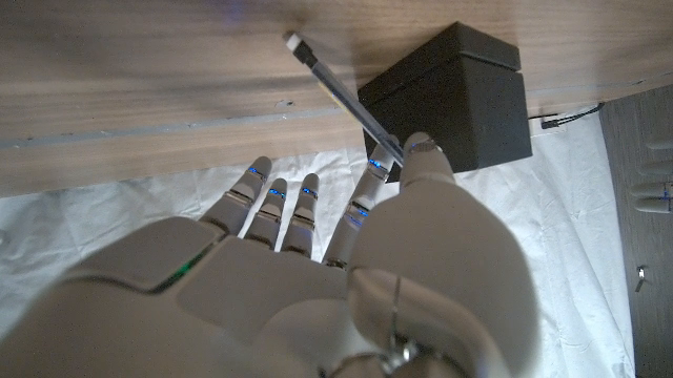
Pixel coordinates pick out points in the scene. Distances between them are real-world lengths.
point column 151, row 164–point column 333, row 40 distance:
323 mm
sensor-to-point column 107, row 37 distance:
94 mm
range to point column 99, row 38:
93 mm
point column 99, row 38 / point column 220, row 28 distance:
46 mm
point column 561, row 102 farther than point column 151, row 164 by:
145 mm
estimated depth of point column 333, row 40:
124 mm
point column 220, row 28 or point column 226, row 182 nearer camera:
point column 220, row 28
